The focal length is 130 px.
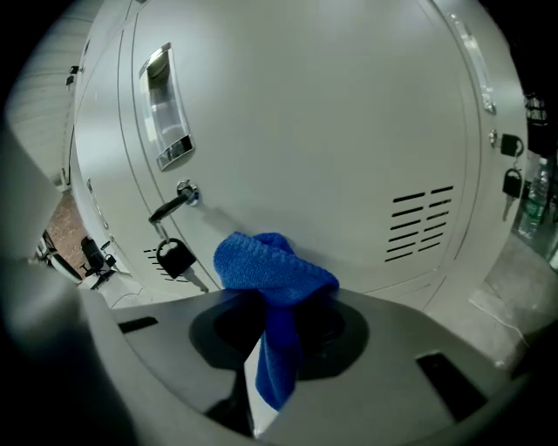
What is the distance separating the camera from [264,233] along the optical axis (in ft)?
0.308

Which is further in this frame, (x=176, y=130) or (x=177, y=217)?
(x=177, y=217)

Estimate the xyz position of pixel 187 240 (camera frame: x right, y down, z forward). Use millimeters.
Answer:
(-88, 20, 108)

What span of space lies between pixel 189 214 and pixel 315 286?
106 millimetres

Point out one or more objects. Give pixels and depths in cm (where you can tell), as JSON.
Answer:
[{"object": "recessed handle", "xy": [161, 106]}, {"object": "pale grey locker door", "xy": [331, 113], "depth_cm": 5.5}, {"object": "blue cloth", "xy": [271, 270], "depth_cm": 7.4}, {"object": "padlock", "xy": [175, 257], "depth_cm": 7.3}]

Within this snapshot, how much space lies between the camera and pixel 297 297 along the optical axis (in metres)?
0.071

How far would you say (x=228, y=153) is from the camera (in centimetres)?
7.1

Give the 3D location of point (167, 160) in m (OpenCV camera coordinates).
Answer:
(-0.084, -0.044, 0.075)

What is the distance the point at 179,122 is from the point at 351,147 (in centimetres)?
10.9

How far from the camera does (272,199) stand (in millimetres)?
81

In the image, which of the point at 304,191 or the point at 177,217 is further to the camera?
the point at 177,217

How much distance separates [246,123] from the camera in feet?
0.204

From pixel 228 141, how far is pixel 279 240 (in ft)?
0.235

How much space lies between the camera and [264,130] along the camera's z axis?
0.063m

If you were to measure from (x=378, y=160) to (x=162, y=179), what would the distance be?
15.3cm

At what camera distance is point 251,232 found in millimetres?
94

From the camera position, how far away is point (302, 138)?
0.063 m
